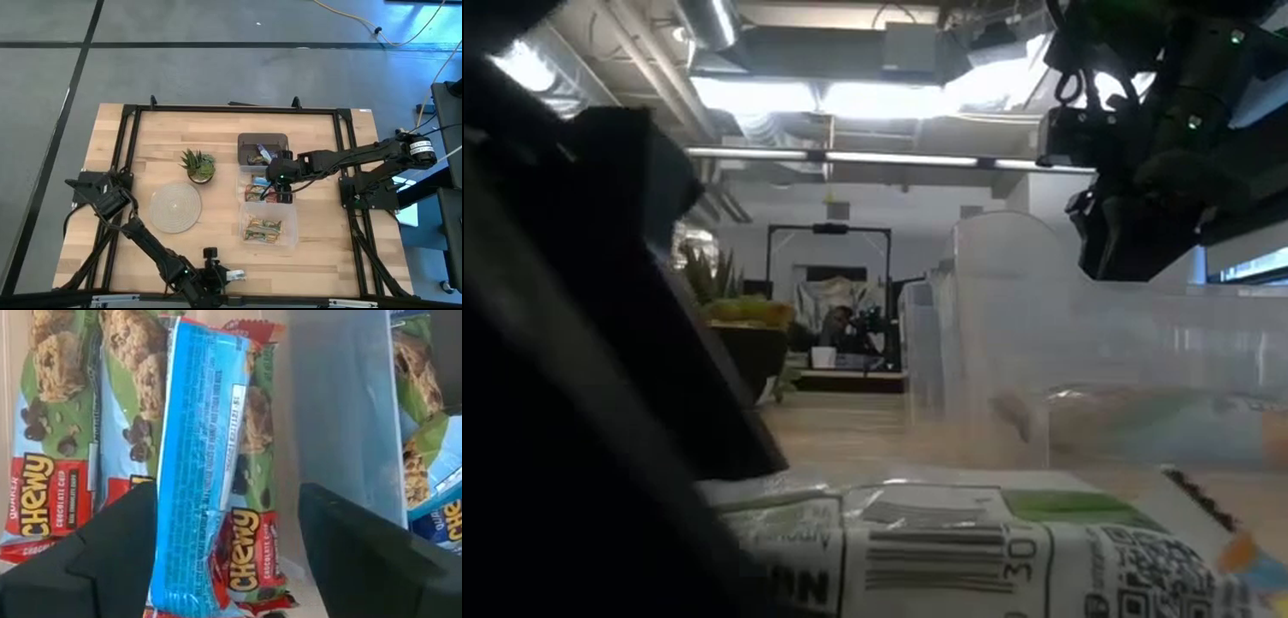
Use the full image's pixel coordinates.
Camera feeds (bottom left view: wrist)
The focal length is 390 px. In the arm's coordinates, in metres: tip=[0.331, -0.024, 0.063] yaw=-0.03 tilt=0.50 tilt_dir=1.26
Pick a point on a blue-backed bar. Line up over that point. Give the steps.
Blue-backed bar: pixel (198, 470)
Going straight down, the gripper lands at: (205, 508)
Error right in the picture: about -0.003 m
Error up in the picture: about 0.014 m
Picture right, in the arm's axes = (cos(yaw), sin(yaw)) = (cos(-0.03), sin(-0.03)) = (1.000, -0.030)
Picture up, in the arm's axes = (-sin(yaw), cos(yaw)) = (0.030, 1.000)
Move = error right * picture right + error up * picture up = -0.003 * (1.000, -0.030) + 0.014 * (0.030, 1.000) = (-0.003, 0.014) m
Target = tip + move = (0.331, -0.024) + (-0.003, 0.014) = (0.328, -0.010) m
Length of the move = sqrt((-0.003)^2 + 0.014^2) = 0.014 m
Lined up to begin with (within 0.02 m)? 0.014 < 0.02, so yes
